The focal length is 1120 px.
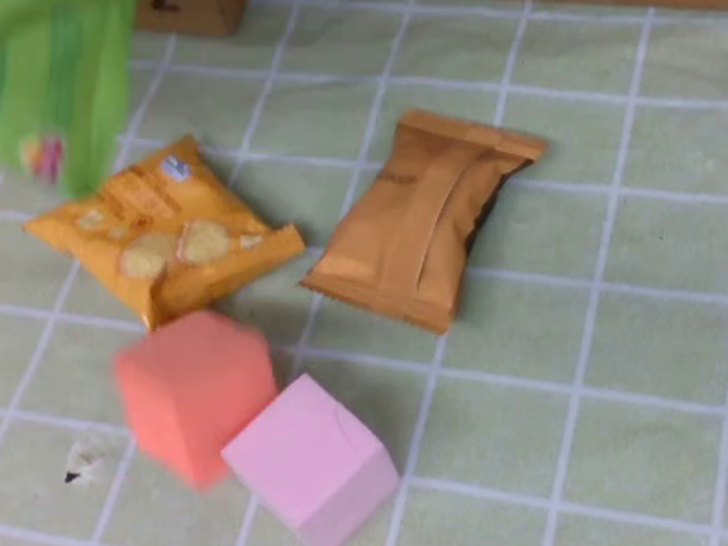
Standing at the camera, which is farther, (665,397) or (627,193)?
(627,193)

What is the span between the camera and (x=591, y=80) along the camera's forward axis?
43.3 cm

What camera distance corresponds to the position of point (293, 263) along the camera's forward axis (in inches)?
16.36

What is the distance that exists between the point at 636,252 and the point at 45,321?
0.215 m

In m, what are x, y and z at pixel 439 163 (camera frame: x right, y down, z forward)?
(0.027, -0.039, 0.397)

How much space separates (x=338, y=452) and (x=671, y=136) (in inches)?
7.00

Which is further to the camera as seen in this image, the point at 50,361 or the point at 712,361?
the point at 50,361

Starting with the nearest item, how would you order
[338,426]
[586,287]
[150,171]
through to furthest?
[338,426]
[586,287]
[150,171]

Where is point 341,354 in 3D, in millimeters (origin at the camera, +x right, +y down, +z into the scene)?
(-8, 28, 391)

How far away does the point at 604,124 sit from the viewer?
1.380 ft

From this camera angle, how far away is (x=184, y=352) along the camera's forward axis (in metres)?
0.349

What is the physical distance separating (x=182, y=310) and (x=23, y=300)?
6.8 cm

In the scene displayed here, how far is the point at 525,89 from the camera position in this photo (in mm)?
436

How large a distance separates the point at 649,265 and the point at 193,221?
16.1 cm

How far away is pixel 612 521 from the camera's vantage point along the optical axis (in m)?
0.342

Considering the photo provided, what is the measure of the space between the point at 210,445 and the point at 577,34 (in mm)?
221

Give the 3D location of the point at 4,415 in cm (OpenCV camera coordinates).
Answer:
(-12.5, 5.0, 40.2)

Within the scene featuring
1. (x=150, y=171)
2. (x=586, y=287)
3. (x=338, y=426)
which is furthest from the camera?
(x=150, y=171)

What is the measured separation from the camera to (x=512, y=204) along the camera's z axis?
410 mm

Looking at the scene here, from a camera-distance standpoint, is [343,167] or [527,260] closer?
[527,260]

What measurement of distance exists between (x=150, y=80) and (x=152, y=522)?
194 mm

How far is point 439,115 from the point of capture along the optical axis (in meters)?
0.431

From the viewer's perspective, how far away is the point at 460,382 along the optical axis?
0.377m
